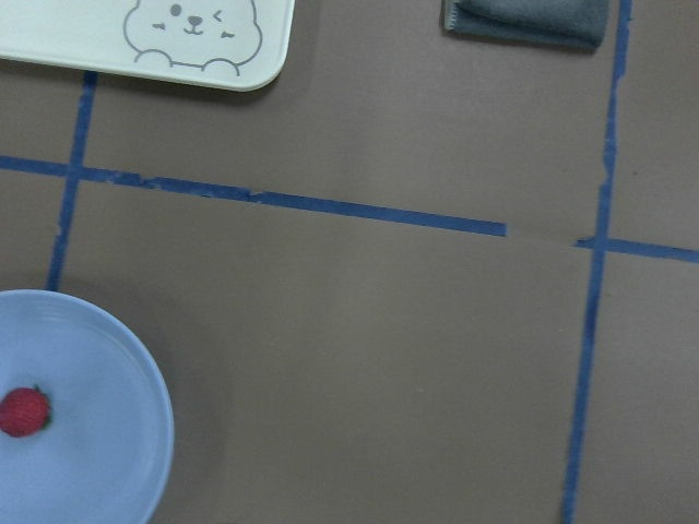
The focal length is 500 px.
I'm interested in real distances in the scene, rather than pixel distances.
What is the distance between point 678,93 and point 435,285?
24.5 cm

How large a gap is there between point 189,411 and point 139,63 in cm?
25.9

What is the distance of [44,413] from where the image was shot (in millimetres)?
351

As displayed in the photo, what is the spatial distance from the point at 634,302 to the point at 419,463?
201 mm

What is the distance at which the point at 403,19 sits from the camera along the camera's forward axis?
1.278ft

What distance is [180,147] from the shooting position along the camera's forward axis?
1.234 feet

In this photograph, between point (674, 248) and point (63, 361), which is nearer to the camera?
point (63, 361)

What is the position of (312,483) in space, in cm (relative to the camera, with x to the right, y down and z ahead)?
(-2.7, 16.1, 36.5)

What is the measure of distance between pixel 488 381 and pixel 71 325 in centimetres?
30.5

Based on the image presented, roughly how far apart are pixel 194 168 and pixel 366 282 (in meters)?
0.153

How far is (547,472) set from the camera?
371 mm

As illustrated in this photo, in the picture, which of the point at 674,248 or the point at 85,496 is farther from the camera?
the point at 674,248

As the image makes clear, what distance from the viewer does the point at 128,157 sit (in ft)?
1.227

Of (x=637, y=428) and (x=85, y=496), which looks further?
(x=637, y=428)

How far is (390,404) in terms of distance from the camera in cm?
37.0

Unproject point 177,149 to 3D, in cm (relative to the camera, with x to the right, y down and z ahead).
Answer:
(-12.9, -8.3, 37.6)

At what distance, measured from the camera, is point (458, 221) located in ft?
1.248

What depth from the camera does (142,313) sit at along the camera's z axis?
0.367 meters

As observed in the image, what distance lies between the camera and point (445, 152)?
1.258ft

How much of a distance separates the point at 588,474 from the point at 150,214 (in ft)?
1.232

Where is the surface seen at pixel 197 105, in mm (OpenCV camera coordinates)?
(-115, -116, 379)
